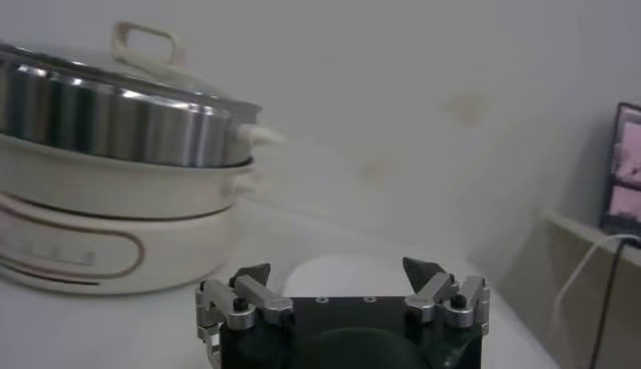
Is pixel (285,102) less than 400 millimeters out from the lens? no
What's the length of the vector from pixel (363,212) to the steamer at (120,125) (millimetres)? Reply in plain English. Pixel (363,212) and the steamer at (120,125) are 548 millimeters apart.
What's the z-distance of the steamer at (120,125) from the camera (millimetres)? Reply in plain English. The steamer at (120,125) has a depth from the camera of 297 millimeters.
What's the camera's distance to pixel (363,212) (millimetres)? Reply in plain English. Pixel (363,212) is at a depth of 758 millimeters.
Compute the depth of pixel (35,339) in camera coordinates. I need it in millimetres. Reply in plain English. Relative to the camera, pixel (35,339) sits at a depth of 274 millimeters.
